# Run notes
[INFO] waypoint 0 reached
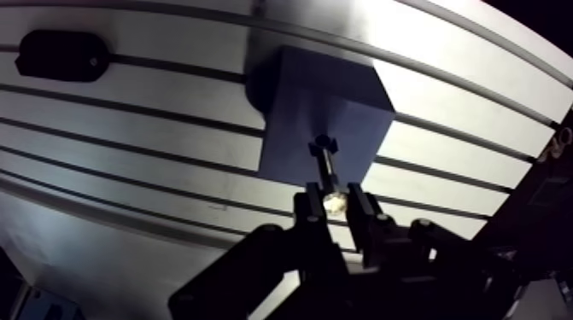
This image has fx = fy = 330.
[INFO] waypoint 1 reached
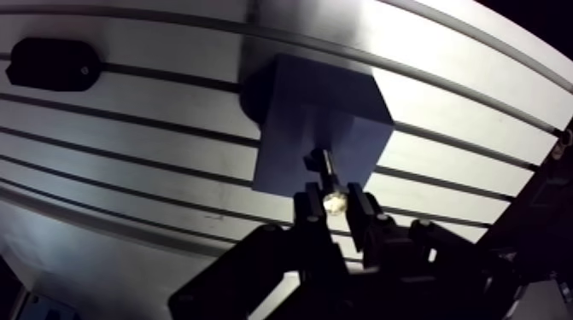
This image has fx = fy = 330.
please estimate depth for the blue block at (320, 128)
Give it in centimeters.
Around 19.0 cm.

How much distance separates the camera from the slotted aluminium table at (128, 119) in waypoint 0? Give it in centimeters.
Estimated at 28.7 cm.

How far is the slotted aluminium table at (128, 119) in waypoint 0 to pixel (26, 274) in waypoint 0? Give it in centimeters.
About 58.0 cm apart.

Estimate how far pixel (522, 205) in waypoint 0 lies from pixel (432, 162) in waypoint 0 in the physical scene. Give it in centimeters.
I'd say 202.3 cm.

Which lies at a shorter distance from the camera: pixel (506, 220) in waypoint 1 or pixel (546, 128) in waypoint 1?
Pixel (546, 128) in waypoint 1 is nearer the lens.

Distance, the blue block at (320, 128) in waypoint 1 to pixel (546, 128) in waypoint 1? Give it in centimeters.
Estimated: 26.8 cm.

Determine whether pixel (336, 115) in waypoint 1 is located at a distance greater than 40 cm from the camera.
nope

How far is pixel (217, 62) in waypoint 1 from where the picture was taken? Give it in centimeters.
Around 23.8 cm.

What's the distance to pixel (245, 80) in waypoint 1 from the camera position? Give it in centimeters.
24.6 cm from the camera.

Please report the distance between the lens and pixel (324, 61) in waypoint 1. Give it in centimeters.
Depth: 23.4 cm.

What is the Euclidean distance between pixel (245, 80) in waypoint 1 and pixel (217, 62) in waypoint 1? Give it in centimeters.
Looks like 2.6 cm.

